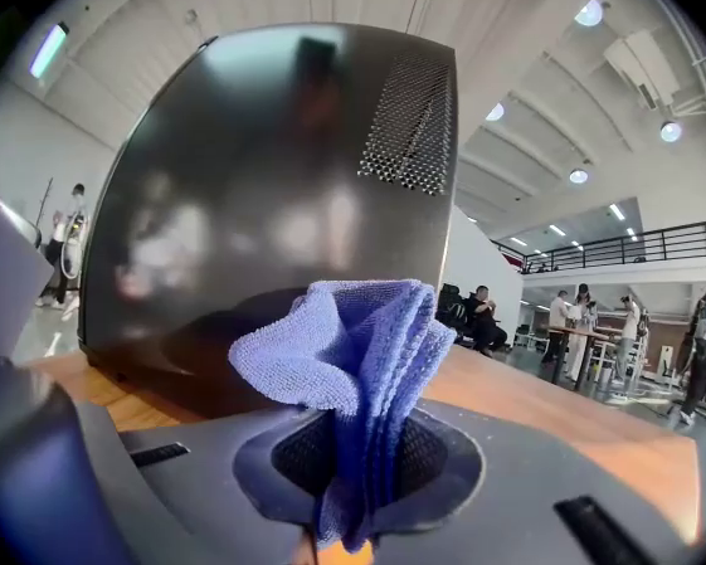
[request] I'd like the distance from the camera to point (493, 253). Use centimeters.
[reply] 386.0
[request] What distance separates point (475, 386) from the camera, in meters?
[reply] 0.337
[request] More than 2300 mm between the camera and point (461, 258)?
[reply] yes
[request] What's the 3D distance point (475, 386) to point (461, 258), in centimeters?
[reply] 391.1
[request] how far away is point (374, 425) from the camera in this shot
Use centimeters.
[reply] 7.4
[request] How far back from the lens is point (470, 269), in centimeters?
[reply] 365.8
